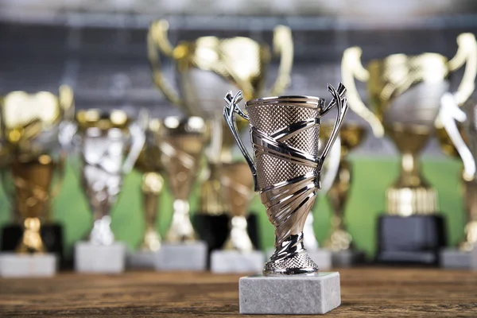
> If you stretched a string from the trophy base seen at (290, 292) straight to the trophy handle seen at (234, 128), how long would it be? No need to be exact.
The distance is about 14 centimeters.
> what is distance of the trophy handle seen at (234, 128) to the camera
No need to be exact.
87 centimeters from the camera.
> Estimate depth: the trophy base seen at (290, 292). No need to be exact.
Estimated at 84 centimeters.
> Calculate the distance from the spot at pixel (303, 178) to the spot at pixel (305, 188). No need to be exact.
It's about 1 centimeter.
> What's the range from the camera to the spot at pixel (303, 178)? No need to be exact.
Roughly 87 centimeters.
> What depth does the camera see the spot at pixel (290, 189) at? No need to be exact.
It's roughly 87 centimeters from the lens.
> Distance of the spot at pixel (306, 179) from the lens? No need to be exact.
87 centimeters from the camera.
